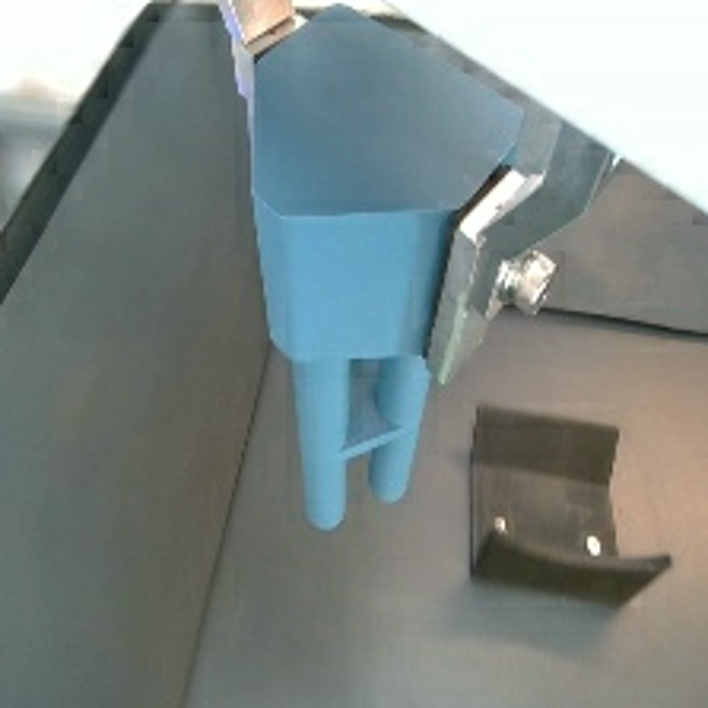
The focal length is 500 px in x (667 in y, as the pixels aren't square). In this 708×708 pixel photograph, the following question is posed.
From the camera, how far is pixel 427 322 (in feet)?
0.483

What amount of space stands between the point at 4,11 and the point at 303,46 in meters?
0.725

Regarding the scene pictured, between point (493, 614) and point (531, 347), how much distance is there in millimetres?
213

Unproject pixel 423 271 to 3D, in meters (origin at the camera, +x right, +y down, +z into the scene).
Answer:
(0.018, -0.016, 0.134)

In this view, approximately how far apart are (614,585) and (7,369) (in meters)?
0.442

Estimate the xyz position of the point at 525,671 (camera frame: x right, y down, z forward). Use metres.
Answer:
(0.129, 0.180, 0.380)

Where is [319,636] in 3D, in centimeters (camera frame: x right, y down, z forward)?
(-2.8, 16.6, 38.6)

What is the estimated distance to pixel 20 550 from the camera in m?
0.295

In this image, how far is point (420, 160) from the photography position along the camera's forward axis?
0.127 metres

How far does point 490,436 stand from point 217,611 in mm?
256

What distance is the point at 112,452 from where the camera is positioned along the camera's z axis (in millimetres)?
355

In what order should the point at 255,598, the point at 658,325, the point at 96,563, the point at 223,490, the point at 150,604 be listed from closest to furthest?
the point at 96,563
the point at 150,604
the point at 255,598
the point at 223,490
the point at 658,325

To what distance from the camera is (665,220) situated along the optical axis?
0.527m

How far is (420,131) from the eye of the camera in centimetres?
13.1

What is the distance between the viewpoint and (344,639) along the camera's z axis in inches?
15.18

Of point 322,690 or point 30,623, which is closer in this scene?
point 30,623

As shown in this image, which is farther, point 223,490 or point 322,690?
point 223,490

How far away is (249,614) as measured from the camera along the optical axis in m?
0.392

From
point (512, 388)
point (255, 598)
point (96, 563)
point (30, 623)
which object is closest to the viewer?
point (30, 623)

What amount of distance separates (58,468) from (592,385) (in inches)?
18.43

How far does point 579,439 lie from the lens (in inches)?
17.24

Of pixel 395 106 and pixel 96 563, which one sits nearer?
pixel 395 106

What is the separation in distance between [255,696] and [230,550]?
89 mm
